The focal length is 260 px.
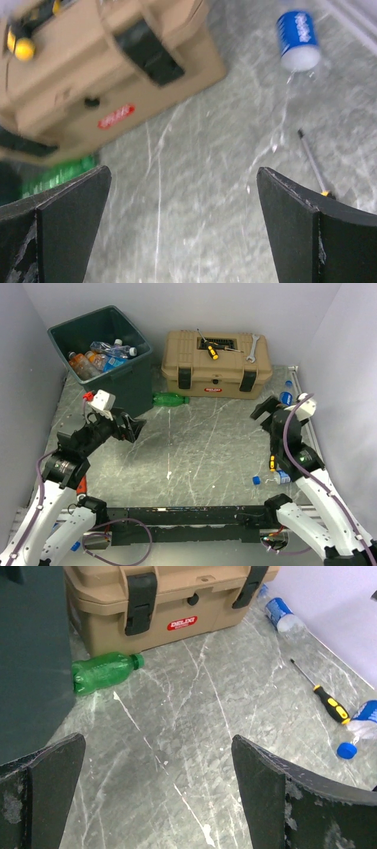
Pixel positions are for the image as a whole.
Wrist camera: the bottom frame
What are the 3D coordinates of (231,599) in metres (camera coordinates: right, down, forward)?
(0.091, -0.232, 0.558)

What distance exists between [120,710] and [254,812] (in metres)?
0.40

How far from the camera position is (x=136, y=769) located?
16.85 inches

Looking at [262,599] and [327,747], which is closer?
[327,747]

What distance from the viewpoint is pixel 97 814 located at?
37.6 centimetres

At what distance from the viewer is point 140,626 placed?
1.467ft

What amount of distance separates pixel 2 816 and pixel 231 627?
0.69 m

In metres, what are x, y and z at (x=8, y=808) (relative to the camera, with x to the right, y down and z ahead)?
(-0.056, 0.032, 0.074)

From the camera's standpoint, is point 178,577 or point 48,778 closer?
point 48,778

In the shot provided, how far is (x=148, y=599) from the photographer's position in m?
0.41

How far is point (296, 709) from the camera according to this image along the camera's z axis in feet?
1.95

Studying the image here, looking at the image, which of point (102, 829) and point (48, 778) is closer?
point (48, 778)

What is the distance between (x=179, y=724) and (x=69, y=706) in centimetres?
20.6

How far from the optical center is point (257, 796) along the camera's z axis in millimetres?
110

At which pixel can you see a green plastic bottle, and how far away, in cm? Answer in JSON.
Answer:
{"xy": [102, 672], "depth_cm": 45.8}

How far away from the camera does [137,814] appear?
39.1 cm

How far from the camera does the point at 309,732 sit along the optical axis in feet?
1.86

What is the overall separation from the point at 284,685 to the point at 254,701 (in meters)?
0.10
